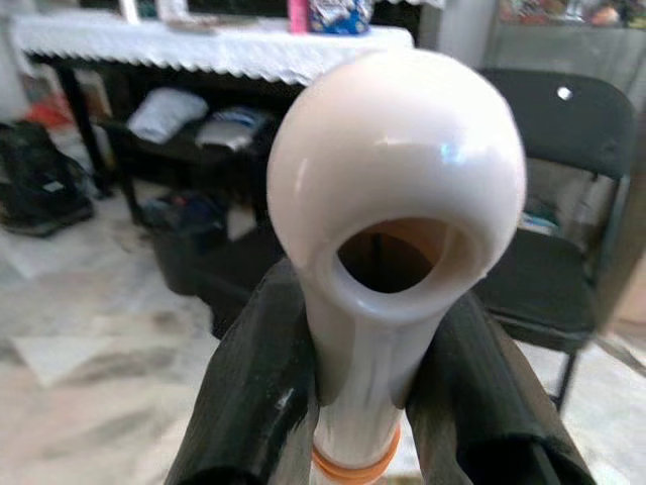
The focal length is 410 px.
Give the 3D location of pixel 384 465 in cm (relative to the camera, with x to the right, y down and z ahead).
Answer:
(1.4, 5.6, 10.1)

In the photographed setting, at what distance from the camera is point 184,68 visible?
1201 millimetres

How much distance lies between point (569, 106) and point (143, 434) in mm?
1164

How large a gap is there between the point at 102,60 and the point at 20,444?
1.09 m

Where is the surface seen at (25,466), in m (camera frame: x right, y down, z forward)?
(-0.626, 0.469, 0.855)

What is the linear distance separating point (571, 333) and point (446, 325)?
2.635 feet

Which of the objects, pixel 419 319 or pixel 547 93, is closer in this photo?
pixel 419 319

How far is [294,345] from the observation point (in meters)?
0.07

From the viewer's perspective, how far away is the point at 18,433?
905 millimetres

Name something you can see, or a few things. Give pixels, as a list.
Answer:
- broom handle (389, 253)

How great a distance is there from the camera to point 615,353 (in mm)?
1117

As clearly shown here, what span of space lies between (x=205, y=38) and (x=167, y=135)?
30.2 centimetres

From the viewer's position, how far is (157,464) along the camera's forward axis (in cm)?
86.0

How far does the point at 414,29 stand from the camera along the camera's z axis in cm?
111.9

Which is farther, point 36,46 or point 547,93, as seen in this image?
point 36,46

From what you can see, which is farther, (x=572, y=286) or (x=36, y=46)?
(x=36, y=46)

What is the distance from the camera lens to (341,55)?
3.268ft

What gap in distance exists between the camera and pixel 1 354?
107.5 centimetres
